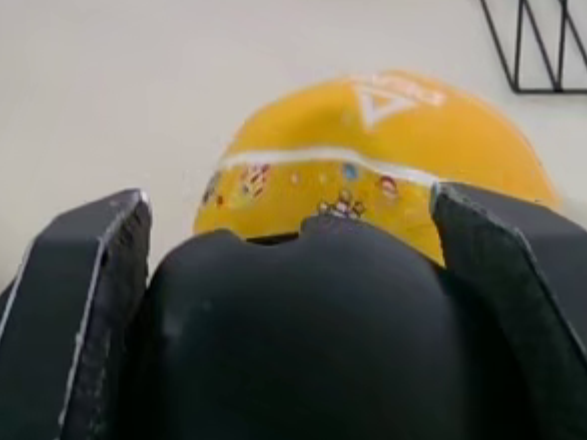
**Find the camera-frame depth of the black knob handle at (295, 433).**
about 6.6 cm

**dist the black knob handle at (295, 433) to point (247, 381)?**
about 0.6 cm

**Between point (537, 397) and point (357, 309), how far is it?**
about 1.7 cm

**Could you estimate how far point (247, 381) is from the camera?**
about 6.8 cm

